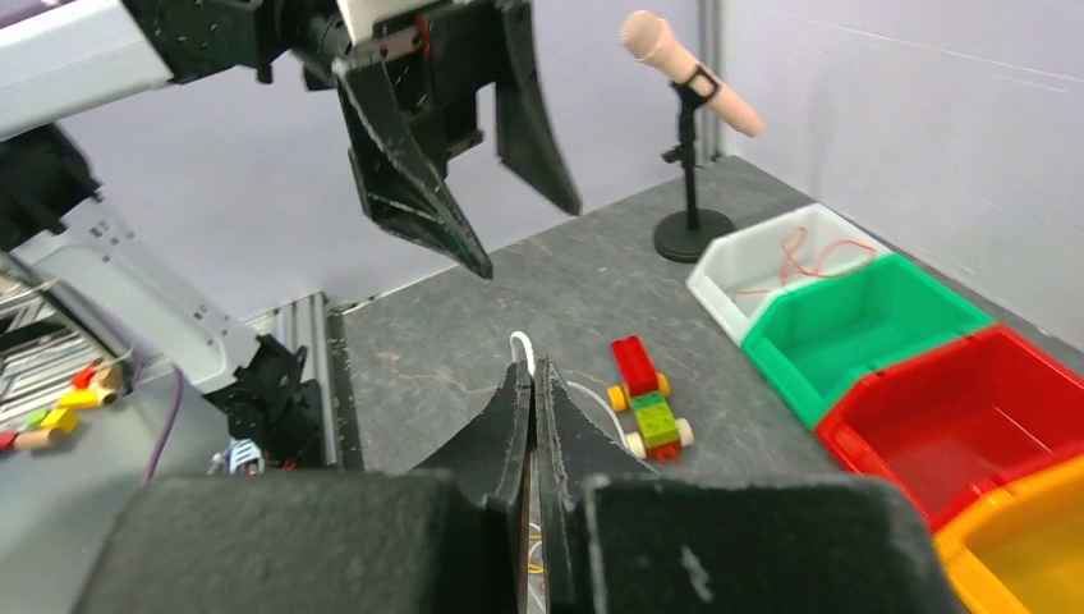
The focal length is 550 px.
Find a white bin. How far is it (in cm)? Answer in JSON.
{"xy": [735, 282], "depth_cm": 68.6}
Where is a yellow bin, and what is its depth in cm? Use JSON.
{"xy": [1010, 544], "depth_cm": 41.7}
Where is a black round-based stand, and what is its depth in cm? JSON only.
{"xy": [679, 242], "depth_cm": 77.4}
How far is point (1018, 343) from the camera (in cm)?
46.2
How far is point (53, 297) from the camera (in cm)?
73.6
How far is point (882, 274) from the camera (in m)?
0.572
